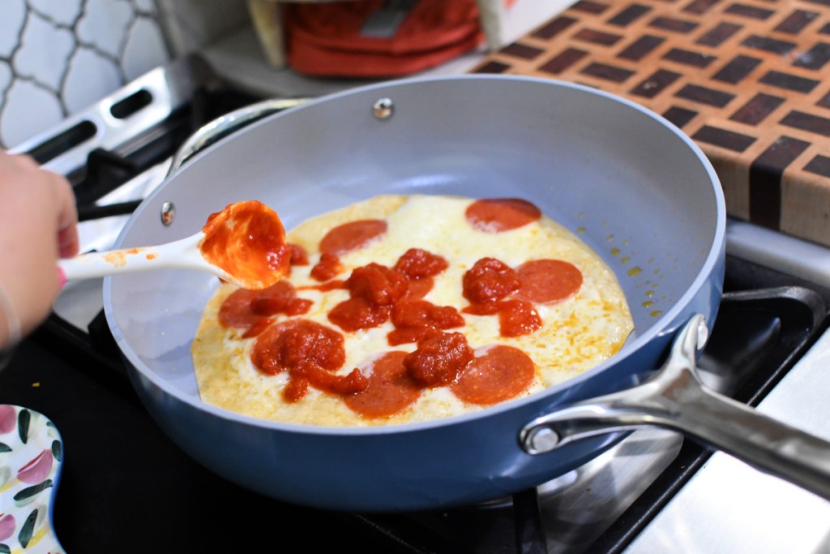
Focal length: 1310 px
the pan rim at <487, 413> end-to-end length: 24.6cm.
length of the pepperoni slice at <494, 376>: 4.0cm.
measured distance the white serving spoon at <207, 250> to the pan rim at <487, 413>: 18.4cm.
